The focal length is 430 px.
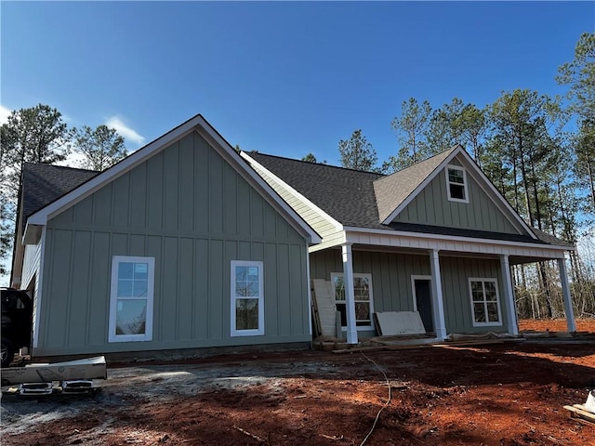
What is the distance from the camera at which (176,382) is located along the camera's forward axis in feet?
20.0

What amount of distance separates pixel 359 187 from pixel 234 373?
1021 centimetres

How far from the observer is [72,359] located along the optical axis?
26.6 ft

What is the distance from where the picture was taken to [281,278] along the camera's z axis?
1069 centimetres

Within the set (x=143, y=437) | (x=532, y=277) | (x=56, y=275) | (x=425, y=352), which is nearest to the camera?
(x=143, y=437)

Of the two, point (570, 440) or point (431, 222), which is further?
point (431, 222)

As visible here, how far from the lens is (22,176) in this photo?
12.0 metres

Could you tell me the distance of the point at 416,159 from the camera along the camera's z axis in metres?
32.2

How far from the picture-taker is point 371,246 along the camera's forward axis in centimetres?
1302

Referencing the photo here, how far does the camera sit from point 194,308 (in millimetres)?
9461

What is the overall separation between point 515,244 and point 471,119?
18.3m

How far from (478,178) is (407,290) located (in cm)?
482

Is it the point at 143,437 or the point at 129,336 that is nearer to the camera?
the point at 143,437

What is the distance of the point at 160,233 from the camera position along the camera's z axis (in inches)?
370

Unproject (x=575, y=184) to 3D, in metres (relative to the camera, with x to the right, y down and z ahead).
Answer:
(19.22, -2.66, 29.44)

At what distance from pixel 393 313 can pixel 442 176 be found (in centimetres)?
499

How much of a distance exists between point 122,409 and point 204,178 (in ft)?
20.9

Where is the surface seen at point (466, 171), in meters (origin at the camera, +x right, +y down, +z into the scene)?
(6.01, -1.84, 15.20)

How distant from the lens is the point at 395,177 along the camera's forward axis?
15680 mm

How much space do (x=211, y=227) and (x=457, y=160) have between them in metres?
9.48

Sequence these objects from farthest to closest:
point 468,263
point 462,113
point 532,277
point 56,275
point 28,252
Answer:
1. point 462,113
2. point 532,277
3. point 468,263
4. point 28,252
5. point 56,275

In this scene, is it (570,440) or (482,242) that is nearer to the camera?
(570,440)

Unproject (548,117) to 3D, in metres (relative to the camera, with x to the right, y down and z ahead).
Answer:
(15.97, -6.73, 27.19)
